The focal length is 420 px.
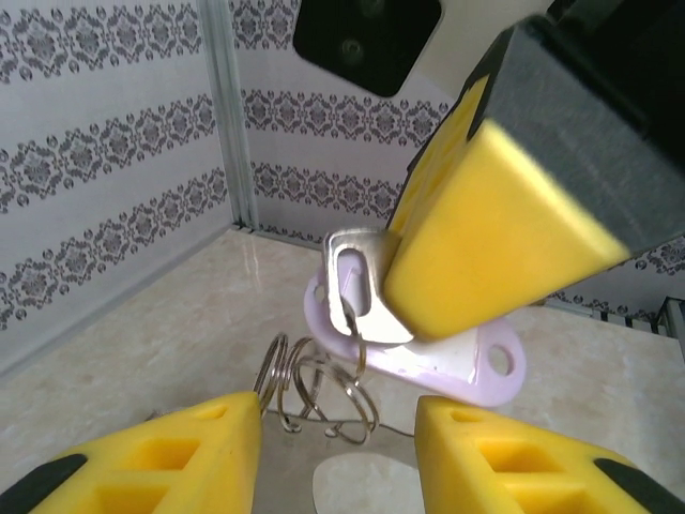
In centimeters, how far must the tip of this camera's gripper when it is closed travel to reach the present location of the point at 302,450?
34.9

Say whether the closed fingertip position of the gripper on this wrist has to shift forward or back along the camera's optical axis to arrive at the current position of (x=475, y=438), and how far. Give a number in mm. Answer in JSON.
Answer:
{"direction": "back", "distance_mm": 23}

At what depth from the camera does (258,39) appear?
0.687m

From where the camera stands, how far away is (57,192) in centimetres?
54.4

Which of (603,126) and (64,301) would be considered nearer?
(603,126)

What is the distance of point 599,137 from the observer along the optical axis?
0.084m

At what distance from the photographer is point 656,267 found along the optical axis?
57.1 centimetres

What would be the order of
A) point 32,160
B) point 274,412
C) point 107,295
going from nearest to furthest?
point 274,412 → point 32,160 → point 107,295

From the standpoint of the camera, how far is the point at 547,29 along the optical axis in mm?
101

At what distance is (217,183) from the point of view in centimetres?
80.6

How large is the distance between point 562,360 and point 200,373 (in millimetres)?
428

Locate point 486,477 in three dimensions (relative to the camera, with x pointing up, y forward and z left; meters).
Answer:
(-0.031, 0.060, -0.022)

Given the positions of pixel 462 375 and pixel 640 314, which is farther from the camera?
pixel 640 314

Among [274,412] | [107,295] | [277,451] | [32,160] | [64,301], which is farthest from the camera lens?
[107,295]

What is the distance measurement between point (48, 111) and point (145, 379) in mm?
349

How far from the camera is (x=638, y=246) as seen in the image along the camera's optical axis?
7.4 centimetres

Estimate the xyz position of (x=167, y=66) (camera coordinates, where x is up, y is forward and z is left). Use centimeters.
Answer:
(30.1, 64.9, 26.1)

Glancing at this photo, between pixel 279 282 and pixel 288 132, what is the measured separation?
0.279 meters

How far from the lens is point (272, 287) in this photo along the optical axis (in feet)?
2.096

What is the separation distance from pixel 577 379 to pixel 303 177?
53.8cm

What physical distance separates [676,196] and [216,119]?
2.556 ft

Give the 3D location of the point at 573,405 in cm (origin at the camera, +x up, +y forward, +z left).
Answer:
(-15.3, 44.0, -25.1)

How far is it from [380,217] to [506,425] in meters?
0.679

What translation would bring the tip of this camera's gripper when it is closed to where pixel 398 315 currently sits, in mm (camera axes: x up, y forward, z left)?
(24, -12, -11)

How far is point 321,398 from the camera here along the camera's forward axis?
1.509 feet

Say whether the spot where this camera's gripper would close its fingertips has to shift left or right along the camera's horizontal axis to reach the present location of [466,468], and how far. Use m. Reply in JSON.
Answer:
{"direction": "right", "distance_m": 0.019}

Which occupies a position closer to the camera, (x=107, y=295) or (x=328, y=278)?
(x=328, y=278)
